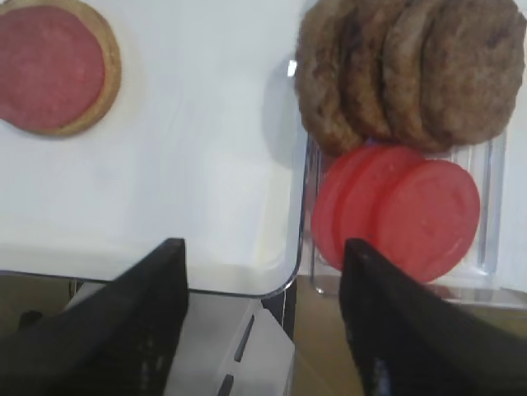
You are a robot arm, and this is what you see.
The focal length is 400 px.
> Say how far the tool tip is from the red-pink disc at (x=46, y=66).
Around 8.9 inches.
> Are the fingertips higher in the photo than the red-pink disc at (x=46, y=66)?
No.
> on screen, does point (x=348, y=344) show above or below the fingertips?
Below.
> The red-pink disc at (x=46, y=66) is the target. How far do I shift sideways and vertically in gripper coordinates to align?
5.6 inches left, 1.7 inches up.
